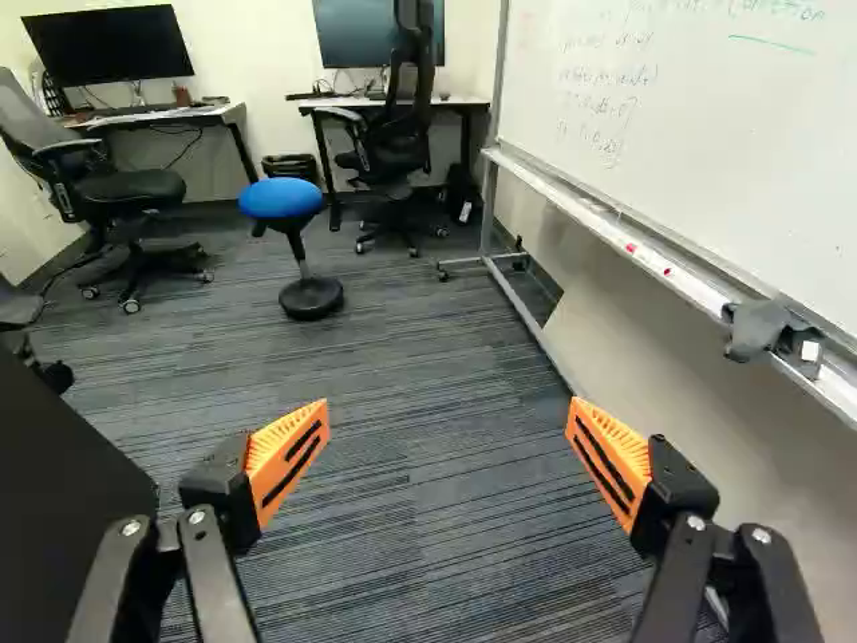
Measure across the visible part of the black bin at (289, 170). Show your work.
Real span ≈ 38.2 cm
Edges: (263, 170), (316, 170)
Apparent span = 316 - 263 = 53 px
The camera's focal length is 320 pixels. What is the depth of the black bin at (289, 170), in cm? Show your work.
Depth = focal length × real span / apparent span = 320 × 38.2 / 53 = 230.6 cm
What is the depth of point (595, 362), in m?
1.190
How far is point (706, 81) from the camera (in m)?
0.550
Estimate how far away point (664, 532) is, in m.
0.103
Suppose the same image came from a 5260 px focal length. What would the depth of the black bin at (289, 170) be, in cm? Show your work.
Depth = focal length × real span / apparent span = 5260 × 38.2 / 53 = 3791.2 cm
